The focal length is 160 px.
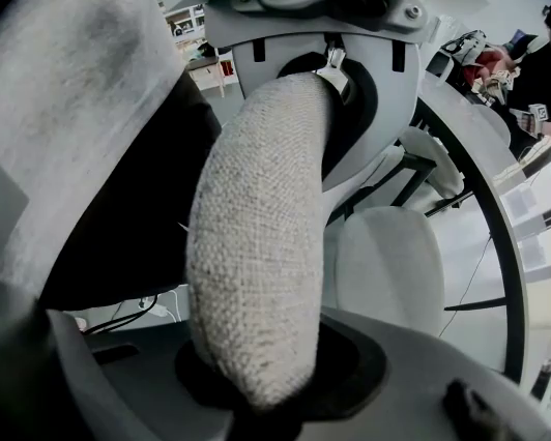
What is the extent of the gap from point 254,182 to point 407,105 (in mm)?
90

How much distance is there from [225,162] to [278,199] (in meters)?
0.03

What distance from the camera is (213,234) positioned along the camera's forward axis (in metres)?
0.06

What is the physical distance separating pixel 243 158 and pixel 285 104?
1.71 inches

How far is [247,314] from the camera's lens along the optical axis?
51 mm

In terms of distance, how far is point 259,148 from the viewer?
0.217ft

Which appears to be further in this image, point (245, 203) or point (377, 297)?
point (377, 297)

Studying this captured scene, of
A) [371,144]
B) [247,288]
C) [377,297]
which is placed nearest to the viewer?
[247,288]

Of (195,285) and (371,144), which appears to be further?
(371,144)

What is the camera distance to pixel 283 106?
7.4 centimetres

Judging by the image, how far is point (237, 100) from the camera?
1.47m

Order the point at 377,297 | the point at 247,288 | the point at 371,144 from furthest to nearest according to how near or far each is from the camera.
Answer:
the point at 377,297 > the point at 371,144 > the point at 247,288

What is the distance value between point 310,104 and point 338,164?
0.04 m

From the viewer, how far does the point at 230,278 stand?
5.3 cm

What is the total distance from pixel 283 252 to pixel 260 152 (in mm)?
44

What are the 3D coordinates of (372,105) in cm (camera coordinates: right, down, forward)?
(4.9, -6.1, 6.3)

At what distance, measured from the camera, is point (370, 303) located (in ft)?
1.03

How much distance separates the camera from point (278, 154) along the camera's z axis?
68 mm

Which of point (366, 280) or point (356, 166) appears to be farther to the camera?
point (366, 280)

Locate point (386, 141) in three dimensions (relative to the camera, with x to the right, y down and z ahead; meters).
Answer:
(0.065, -0.048, 0.074)

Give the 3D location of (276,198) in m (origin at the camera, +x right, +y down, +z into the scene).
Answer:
(0.000, -0.009, 0.063)

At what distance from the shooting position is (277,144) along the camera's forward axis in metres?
0.07

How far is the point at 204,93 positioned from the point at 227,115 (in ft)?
2.33
